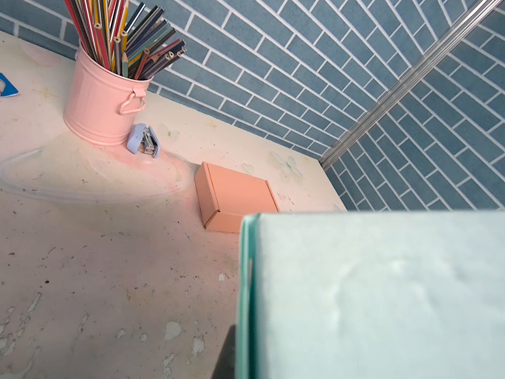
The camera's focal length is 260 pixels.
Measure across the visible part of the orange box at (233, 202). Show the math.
True size: about 11.5 cm
Opposite edges: (225, 231), (242, 173)
Apparent size = sqrt((242 - 225)^2 + (231 - 173)^2) = 60 px
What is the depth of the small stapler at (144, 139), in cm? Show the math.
True size: about 4.8 cm
Opposite edges: (129, 136), (159, 143)
Apparent size = sqrt((159 - 129)^2 + (143 - 136)^2) = 31 px
Distance from the camera = focal length * true size / apparent size = 260 * 4.8 / 31 = 40.3 cm
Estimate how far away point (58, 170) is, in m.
0.330
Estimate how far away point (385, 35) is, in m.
0.683
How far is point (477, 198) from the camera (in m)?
0.645
